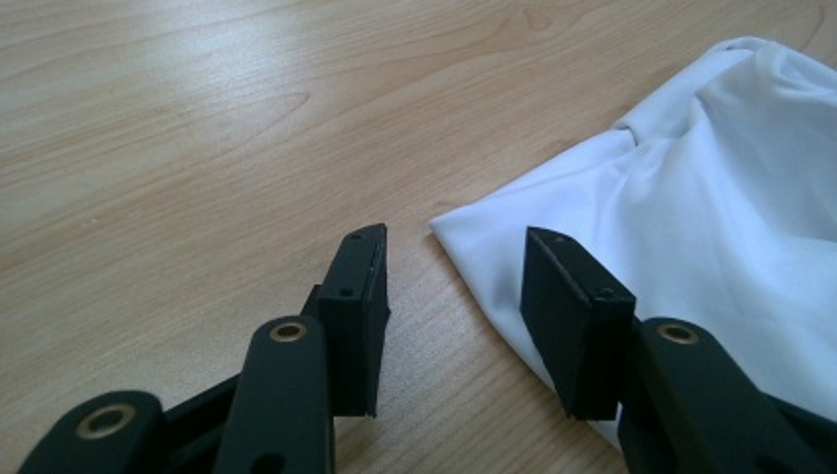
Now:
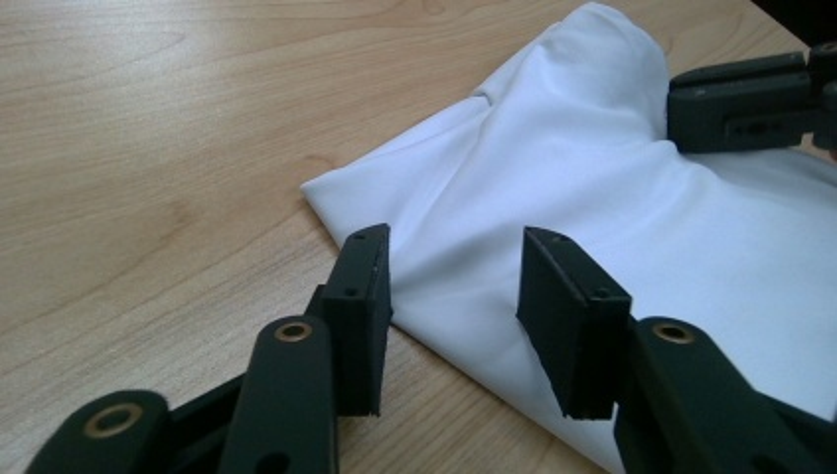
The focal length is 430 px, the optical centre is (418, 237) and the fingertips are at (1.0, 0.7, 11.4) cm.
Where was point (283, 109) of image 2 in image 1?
[406, 156]
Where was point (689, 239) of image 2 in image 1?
out of view
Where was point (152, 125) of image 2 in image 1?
[292, 187]
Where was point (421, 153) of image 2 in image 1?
[552, 189]
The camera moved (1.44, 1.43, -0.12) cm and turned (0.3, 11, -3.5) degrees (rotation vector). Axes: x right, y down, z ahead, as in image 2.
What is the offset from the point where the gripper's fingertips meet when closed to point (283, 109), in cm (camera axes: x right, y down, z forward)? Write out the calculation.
Match in image 1: (406, 156)
Lens distortion: small
Without the rotation = (406, 156) rotated by (-0.3, -11, 3.5) degrees = (327, 153)
Shift in x = 327 - 283 = 44 px
Pixels from centre = 327 - 418 = -91 px
Depth = (focal length · move right - pixels from centre · move ahead) / shift = (430 · 1.44 - (-91) · (-0.12)) / 44 = (619.2 - 10.92) / 44 = 608.28 / 44 = 13.8 cm
Right of the camera = (x - centre x) · depth / focal length = (283 - 418) · 13.8 / 430 = -4.3 cm
Down from the camera = (y - centre y) · depth / focal length = (109 - 237) · 13.8 / 430 = -4.1 cm
From the fingertips = (right, down, depth) - fingertips = (-4.3, -4.1, 13.8) - (1.0, 0.7, 11.4) = (-5.3, -4.8, 2.4) cm
Between the fingers? no
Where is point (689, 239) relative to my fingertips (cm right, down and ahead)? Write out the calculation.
Match in image 1: out of view, so can't triangulate
Depth ≈ 12.4 cm
Right of the camera = (x - centre x) · depth / focal length = (689 - 418) · 12.4 / 430 = 7.8 cm
Down from the camera = (y - centre y) · depth / focal length = (239 - 237) · 12.4 / 430 = 0.1 cm
From the fingertips = (right, down, depth) - fingertips = (7.8, 0.1, 12.4) - (1.0, 0.7, 11.4) = (6.8, -0.6, 1.0) cm
Between the fingers? no
